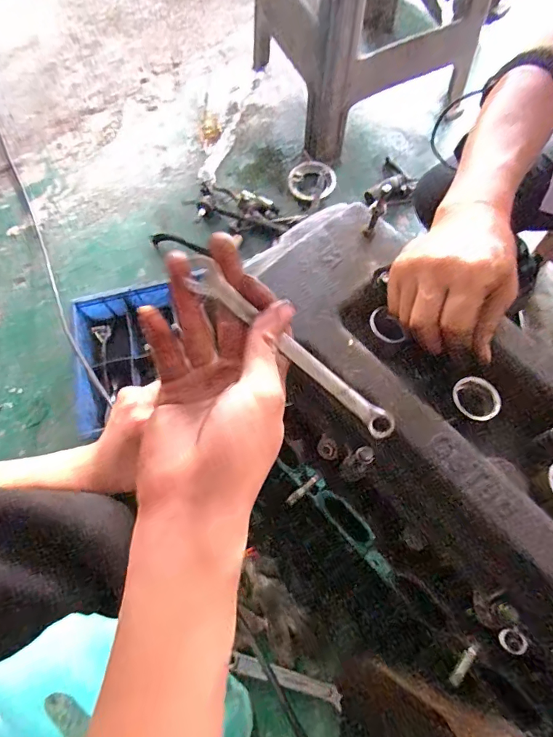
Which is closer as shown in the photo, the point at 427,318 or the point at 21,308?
the point at 427,318

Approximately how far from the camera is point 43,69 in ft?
4.324

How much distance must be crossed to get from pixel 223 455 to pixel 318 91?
3.760ft

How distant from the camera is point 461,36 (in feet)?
3.423

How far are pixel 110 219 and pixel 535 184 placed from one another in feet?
3.213

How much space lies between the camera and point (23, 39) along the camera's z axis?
1.545m

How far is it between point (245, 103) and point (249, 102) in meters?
0.022

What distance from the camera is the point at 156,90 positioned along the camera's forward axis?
4.308 feet

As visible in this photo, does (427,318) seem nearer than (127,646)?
No

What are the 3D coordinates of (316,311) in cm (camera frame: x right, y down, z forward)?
(3.3, -4.7, 35.6)

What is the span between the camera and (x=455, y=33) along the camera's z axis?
102.6 cm

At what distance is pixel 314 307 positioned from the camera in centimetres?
35.7

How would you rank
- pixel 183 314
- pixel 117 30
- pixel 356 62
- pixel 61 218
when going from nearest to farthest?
pixel 183 314 < pixel 356 62 < pixel 61 218 < pixel 117 30

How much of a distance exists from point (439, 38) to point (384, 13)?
463 mm

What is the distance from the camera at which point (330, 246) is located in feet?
1.235

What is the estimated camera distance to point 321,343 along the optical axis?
346 mm

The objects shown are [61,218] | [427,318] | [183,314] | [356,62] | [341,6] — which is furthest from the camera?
[61,218]

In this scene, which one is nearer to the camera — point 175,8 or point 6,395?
point 6,395

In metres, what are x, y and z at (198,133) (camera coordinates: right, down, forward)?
(-0.223, -0.674, 1.246)

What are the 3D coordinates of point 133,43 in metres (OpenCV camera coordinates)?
(-0.451, -1.029, 1.378)

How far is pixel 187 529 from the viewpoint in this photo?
0.681 feet

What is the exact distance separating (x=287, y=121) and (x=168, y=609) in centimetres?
132.2

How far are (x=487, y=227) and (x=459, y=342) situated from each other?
95 mm
